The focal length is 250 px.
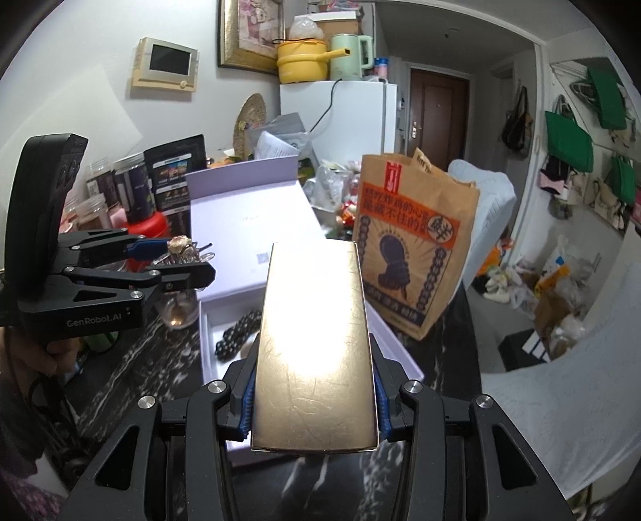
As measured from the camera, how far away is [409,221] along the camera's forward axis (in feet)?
0.914

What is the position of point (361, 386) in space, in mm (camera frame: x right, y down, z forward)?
(17, 41, 82)

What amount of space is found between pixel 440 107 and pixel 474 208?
377.1 cm

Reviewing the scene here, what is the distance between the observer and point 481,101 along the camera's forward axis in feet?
6.701

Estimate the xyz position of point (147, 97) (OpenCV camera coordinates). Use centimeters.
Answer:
(-43.6, -45.8, 40.2)

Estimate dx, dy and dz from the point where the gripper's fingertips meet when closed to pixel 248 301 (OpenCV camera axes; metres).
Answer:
(-0.101, 0.005, 0.230)

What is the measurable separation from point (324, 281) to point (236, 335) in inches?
9.94

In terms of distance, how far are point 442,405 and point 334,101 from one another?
3.541 feet

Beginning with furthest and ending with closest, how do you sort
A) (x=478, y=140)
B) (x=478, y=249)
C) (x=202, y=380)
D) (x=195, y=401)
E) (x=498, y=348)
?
(x=478, y=140) → (x=498, y=348) → (x=478, y=249) → (x=202, y=380) → (x=195, y=401)

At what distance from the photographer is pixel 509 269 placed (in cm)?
151.3

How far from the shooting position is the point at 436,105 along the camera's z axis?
2.664 meters

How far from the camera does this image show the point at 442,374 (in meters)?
0.286

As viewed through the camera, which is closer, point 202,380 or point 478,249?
point 202,380

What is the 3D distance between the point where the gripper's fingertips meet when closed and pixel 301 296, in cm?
3.6

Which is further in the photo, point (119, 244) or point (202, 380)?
point (202, 380)

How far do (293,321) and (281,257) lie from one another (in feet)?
0.116

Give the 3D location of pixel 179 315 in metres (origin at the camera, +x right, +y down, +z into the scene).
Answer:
(-0.213, 0.065, 0.340)

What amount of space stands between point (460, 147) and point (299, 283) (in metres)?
4.018

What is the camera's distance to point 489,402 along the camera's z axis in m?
0.062

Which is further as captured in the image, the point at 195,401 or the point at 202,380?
the point at 202,380

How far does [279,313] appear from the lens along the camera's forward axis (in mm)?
101

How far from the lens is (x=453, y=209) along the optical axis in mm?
229

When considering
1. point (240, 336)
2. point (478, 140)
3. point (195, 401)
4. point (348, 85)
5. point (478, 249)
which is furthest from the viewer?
point (478, 140)

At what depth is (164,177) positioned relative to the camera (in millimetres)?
396

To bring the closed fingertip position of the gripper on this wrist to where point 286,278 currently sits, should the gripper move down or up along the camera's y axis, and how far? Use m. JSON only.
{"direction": "up", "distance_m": 0.034}

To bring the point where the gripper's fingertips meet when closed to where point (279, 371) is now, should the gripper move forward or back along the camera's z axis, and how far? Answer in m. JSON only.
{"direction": "back", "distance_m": 0.043}
